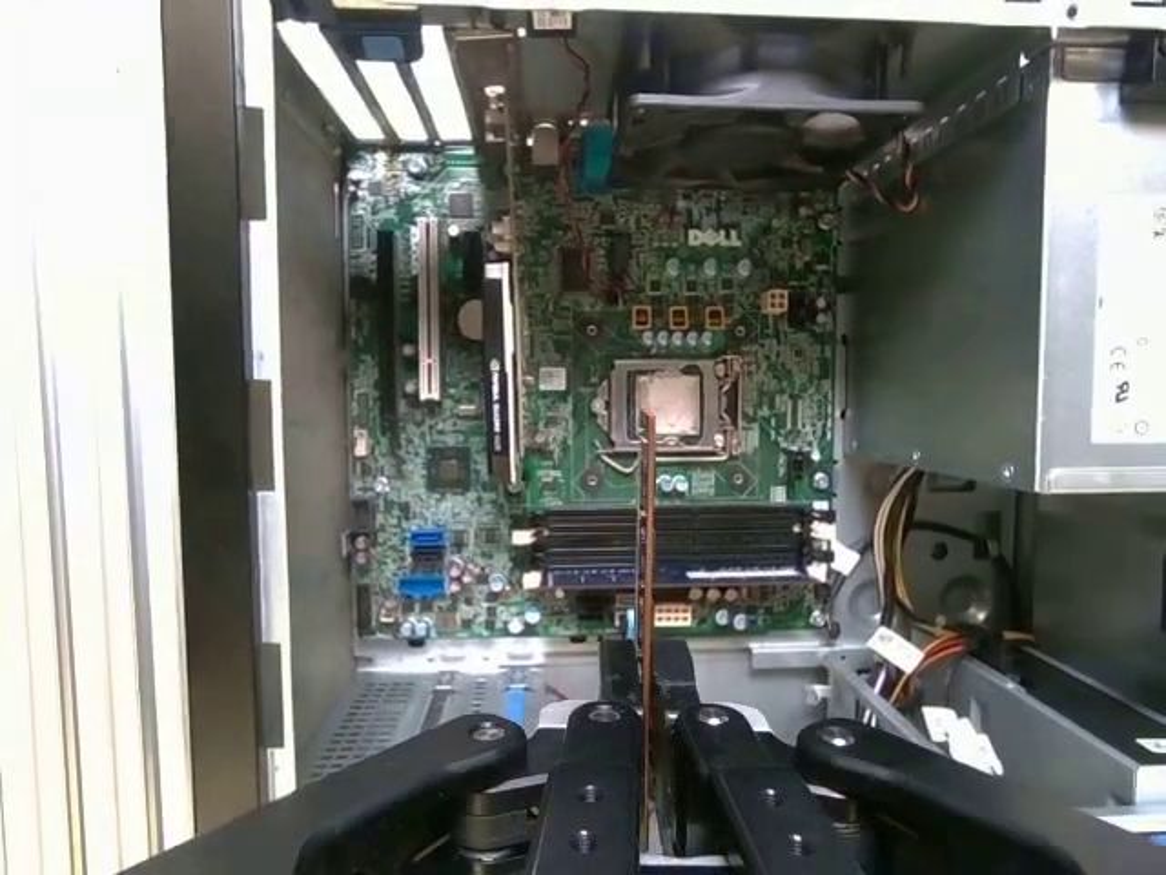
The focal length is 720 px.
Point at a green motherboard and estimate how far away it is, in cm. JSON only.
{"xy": [678, 305], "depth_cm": 36.3}
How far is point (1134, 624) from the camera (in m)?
0.301
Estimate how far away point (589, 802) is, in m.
0.088
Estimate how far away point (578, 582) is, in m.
0.346
